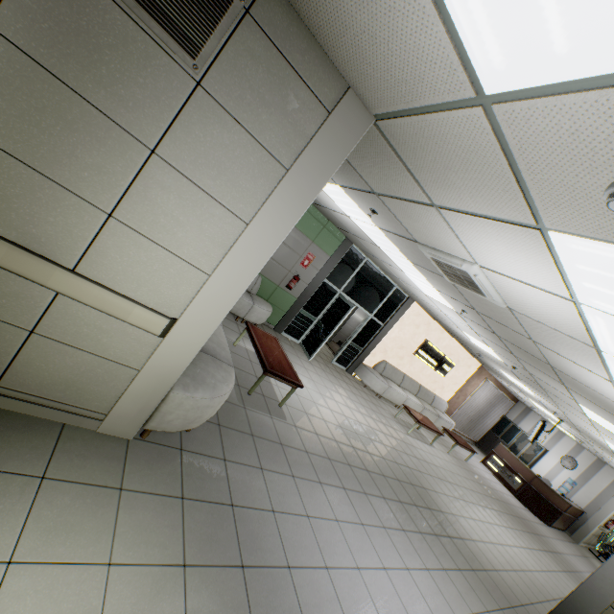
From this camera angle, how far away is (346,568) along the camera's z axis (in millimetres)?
3117

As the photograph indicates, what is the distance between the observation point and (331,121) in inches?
85.6

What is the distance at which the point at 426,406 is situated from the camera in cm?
1184

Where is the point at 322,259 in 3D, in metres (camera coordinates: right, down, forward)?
(0.43, -1.30, 8.40)

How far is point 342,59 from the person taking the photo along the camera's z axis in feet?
6.31

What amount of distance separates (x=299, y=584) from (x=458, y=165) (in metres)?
3.52

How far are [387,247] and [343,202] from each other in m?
1.27

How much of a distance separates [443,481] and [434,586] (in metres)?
4.30

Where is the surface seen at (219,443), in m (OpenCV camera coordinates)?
(-0.97, 1.51, 3.39)

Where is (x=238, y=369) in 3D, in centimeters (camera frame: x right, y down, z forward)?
(-116, 106, 520)

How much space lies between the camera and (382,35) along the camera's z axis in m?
1.55

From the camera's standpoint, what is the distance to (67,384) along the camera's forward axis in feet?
7.60

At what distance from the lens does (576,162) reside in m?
1.40

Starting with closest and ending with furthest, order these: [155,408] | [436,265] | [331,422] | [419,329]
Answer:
[155,408] → [436,265] → [331,422] → [419,329]

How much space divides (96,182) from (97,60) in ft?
2.05

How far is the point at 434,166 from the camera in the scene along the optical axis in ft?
7.41

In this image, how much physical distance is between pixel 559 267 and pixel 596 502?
16.7 metres

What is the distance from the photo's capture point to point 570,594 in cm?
436

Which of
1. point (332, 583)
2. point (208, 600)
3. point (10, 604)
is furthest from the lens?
point (332, 583)

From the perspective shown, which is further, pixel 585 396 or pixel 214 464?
pixel 585 396

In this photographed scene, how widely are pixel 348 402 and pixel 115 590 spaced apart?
21.2ft

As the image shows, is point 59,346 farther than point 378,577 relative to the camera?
No

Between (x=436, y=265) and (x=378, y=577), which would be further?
(x=436, y=265)
